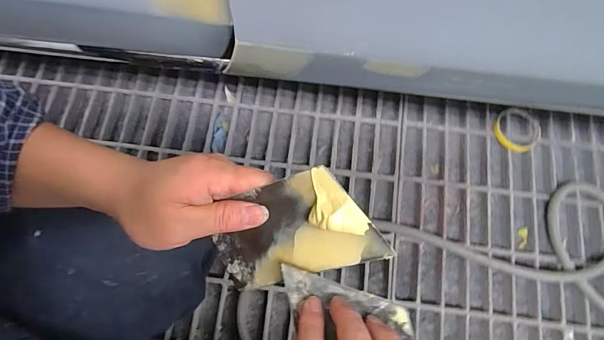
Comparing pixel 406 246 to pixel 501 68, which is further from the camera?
pixel 406 246

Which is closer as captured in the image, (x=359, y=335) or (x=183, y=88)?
(x=359, y=335)

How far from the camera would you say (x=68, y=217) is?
1.087 feet

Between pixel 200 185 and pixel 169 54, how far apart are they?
26.4cm

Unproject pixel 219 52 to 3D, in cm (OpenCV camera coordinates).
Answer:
(-9.0, -12.7, 42.3)

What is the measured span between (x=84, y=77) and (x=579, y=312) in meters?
0.99

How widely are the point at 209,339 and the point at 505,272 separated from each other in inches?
19.75

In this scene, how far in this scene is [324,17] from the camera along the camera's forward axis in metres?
0.30

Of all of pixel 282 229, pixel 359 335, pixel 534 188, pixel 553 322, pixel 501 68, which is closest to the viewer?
pixel 359 335

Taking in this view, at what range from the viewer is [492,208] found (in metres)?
0.70

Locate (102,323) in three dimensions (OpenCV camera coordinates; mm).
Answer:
(-174, 133, 339)

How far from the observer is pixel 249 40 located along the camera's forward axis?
0.32 metres

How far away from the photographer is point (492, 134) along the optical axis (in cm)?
73.9

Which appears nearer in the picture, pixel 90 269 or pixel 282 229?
pixel 282 229

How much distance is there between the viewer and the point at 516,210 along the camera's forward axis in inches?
28.16

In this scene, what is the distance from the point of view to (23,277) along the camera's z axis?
0.31m

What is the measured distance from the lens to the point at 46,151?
11.18 inches

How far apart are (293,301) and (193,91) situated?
24.92 inches

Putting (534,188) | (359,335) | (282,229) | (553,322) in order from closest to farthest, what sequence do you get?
(359,335) < (282,229) < (553,322) < (534,188)

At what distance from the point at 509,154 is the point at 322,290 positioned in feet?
2.00

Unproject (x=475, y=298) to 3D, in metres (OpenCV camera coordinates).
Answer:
(0.298, 0.219, 0.668)

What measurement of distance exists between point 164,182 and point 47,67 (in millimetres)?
717

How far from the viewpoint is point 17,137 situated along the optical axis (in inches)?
11.23
